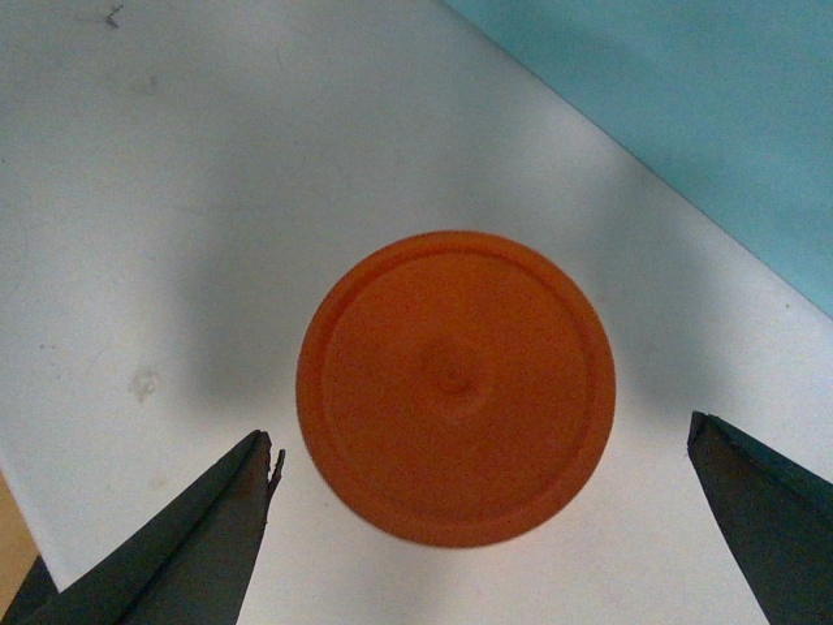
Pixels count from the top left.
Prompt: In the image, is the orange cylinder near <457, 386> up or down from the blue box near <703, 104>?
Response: down

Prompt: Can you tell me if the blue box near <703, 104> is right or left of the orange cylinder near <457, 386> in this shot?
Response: right

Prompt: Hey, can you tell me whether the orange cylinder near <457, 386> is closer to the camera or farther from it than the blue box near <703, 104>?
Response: closer

